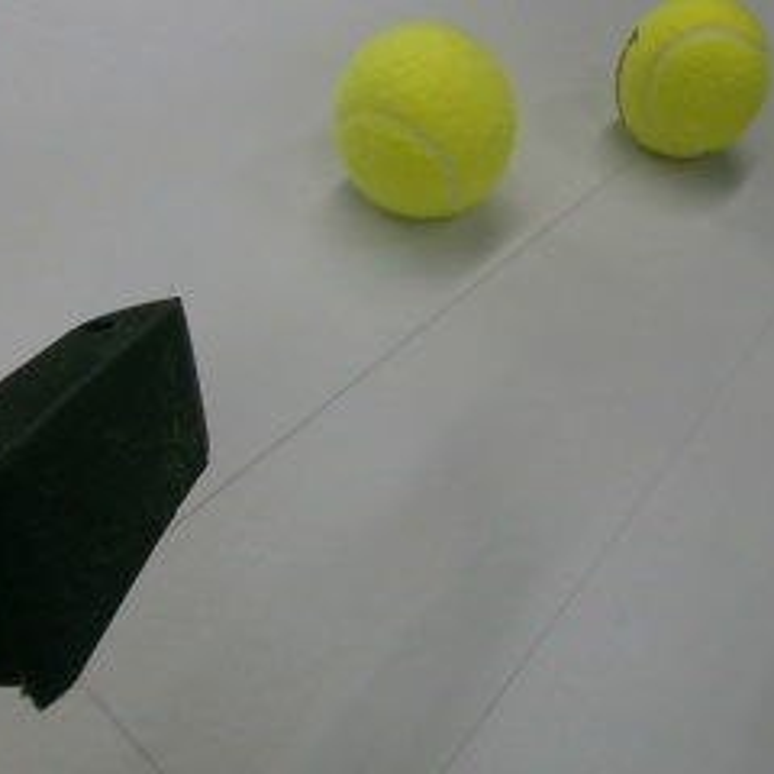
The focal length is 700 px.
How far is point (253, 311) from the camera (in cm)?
23.1
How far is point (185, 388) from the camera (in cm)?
8.9
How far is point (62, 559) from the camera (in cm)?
6.6
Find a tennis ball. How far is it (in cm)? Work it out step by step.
Position in the image: (427, 98)
Edge pixels: (337, 120), (514, 120)
Size in the image = 514 - 337 = 177 px
Real size ~ 6.1 cm
Distance = focal length * real size / size in the image = 700 * 6.1 / 177 = 24.1 cm
